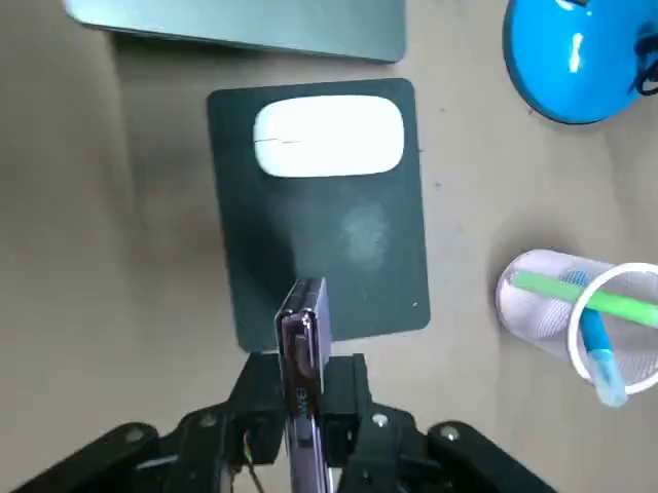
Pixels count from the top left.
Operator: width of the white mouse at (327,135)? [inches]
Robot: I'd put it at 2.3 in.
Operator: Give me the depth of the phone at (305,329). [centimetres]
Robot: 12.0 cm.
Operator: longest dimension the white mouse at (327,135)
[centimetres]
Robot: Roughly 11.4 cm at its longest.
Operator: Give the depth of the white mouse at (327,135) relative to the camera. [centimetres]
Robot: Roughly 28.9 cm.
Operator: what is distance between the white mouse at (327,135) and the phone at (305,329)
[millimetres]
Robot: Looks like 200 mm.
